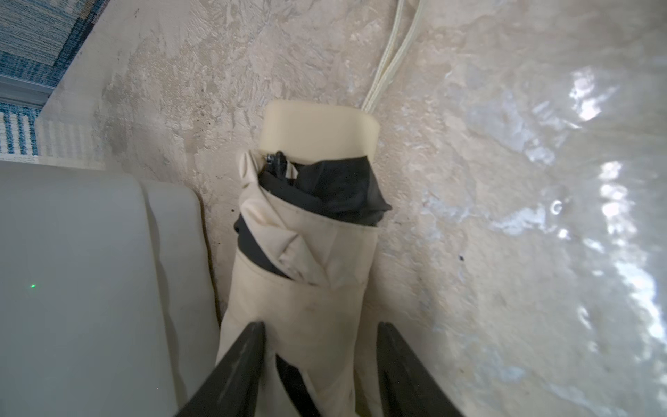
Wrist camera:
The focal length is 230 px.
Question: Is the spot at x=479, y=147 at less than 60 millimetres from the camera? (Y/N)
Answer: N

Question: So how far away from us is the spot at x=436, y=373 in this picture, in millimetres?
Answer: Roughly 102 millimetres

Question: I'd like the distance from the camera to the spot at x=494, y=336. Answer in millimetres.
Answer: Roughly 93 millimetres

